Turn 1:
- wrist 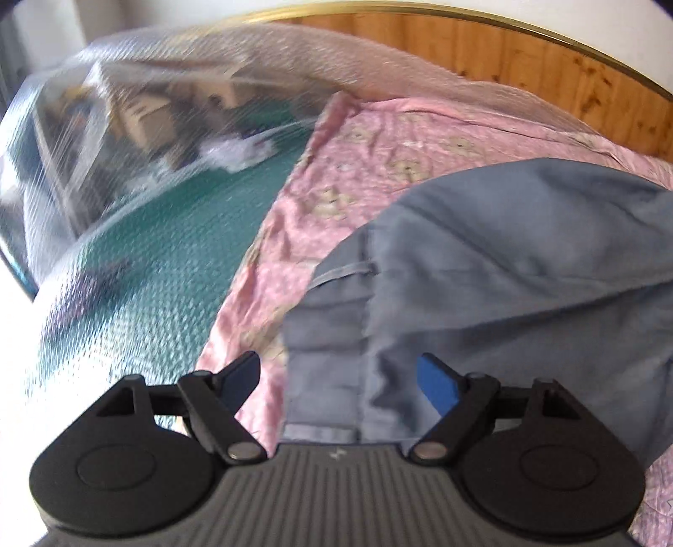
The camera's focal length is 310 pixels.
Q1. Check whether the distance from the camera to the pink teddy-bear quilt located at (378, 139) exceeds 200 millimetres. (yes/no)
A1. yes

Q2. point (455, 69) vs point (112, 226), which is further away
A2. point (455, 69)

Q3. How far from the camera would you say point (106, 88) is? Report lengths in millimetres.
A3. about 308 millimetres

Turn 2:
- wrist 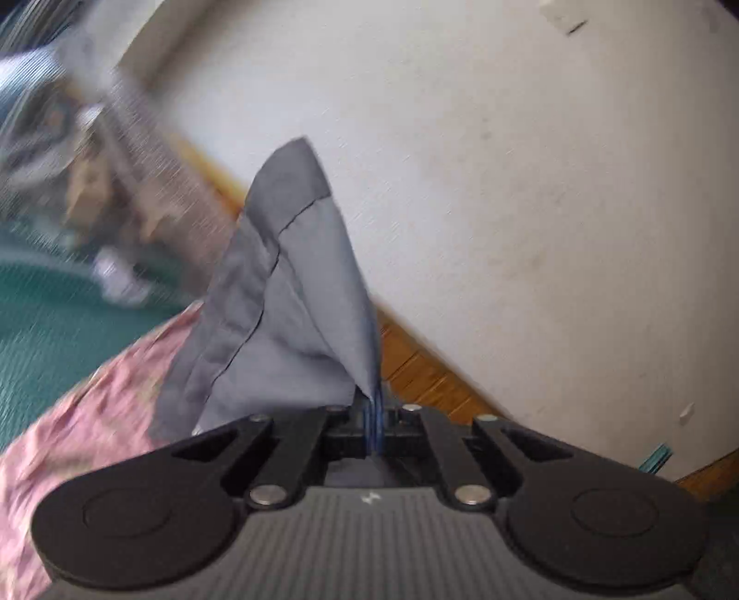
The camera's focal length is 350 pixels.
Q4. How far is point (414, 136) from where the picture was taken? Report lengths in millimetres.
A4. about 551 millimetres

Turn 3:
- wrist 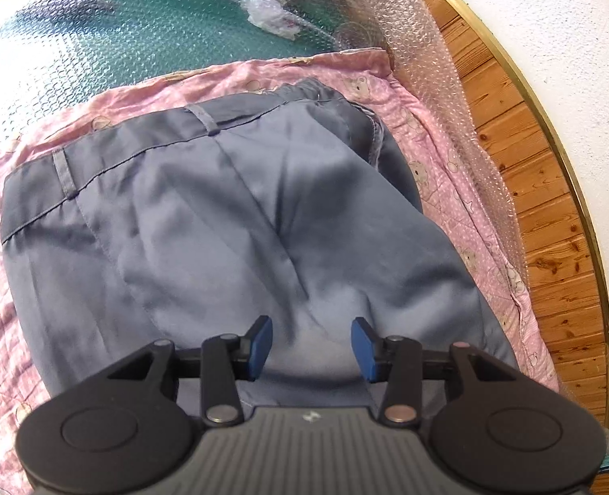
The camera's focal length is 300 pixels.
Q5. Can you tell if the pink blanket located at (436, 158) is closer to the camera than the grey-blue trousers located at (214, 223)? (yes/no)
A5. no

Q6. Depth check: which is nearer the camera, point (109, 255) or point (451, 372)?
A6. point (451, 372)

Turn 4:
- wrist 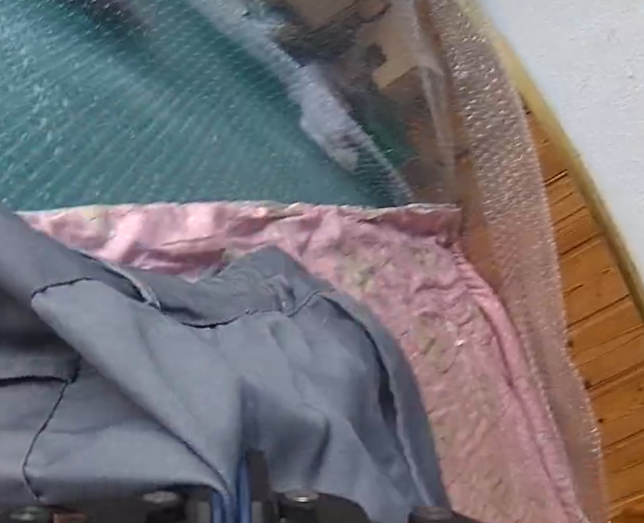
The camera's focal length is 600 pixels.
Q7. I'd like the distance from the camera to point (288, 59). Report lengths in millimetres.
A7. about 603 millimetres

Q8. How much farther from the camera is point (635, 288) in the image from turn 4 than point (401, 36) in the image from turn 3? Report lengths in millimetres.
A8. 369 millimetres

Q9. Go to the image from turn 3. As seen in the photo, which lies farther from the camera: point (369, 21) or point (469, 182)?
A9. point (469, 182)

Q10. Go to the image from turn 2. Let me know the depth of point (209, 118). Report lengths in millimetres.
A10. about 526 millimetres

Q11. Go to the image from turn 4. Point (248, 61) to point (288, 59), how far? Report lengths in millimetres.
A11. about 51 millimetres

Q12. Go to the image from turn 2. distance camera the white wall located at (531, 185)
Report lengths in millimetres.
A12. about 581 millimetres

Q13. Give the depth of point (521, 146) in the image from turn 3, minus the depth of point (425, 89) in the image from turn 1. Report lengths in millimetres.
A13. -61 millimetres

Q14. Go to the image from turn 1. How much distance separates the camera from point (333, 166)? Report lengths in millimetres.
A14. about 385 millimetres

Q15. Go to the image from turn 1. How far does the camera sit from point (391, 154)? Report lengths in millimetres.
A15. about 402 millimetres

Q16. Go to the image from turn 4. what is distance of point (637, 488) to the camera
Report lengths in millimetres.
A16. about 719 millimetres

